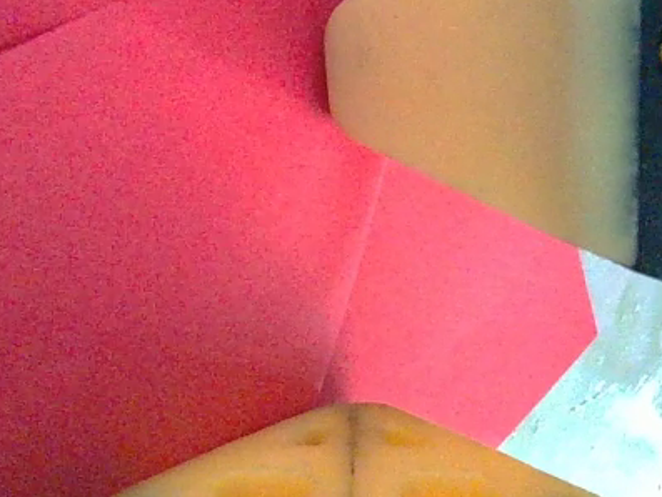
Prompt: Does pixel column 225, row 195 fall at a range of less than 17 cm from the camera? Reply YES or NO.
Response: YES.

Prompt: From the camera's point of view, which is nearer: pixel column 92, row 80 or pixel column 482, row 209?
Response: pixel column 92, row 80

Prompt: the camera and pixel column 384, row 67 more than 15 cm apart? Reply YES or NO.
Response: NO.

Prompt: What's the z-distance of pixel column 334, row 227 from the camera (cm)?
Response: 8.8

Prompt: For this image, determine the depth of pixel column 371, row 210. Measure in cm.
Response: 9.1

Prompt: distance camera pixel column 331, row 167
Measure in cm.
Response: 8.5

